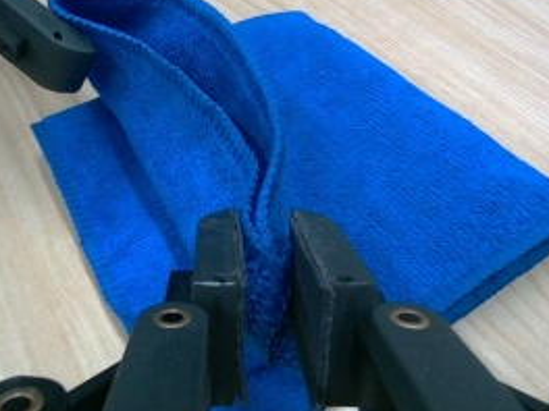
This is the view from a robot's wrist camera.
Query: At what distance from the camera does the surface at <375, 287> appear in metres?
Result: 0.075 metres
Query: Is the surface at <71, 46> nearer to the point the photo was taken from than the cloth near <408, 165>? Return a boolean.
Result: true
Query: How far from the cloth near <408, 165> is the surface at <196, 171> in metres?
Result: 0.078 metres
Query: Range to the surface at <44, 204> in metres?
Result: 0.175 metres
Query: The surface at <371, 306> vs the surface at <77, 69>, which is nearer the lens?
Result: the surface at <371, 306>
